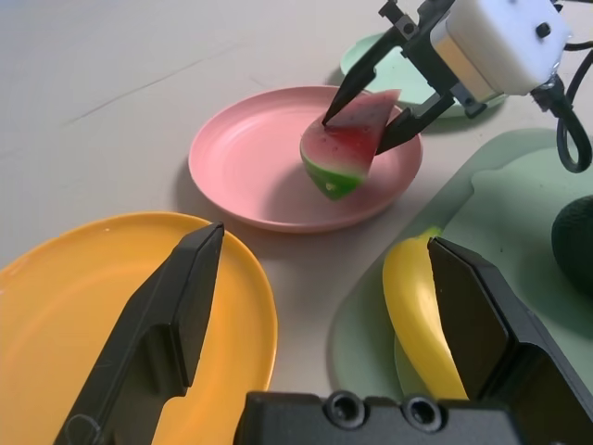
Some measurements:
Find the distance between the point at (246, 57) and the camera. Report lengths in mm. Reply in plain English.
Relative to the camera, the point at (246, 57) sits at a depth of 475 mm.

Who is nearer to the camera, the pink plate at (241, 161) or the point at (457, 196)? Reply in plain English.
Of the point at (457, 196) and the pink plate at (241, 161), the one nearer the lens is the point at (457, 196).

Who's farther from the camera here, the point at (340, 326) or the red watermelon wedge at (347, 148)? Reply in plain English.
Of the point at (340, 326) and the red watermelon wedge at (347, 148), the one with the larger depth is the red watermelon wedge at (347, 148).

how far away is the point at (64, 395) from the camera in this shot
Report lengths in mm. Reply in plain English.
Relative to the camera, the point at (64, 395) sits at a depth of 215 mm.

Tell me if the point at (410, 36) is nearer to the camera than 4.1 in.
No

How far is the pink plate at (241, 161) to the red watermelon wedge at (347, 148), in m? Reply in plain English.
Going straight from the pink plate at (241, 161) to the red watermelon wedge at (347, 148) covers 0.109 m.

